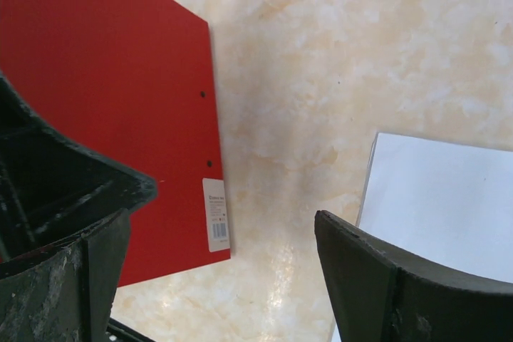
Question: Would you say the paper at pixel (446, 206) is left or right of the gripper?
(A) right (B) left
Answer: A

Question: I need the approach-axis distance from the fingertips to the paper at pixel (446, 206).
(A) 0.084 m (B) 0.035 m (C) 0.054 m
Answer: A

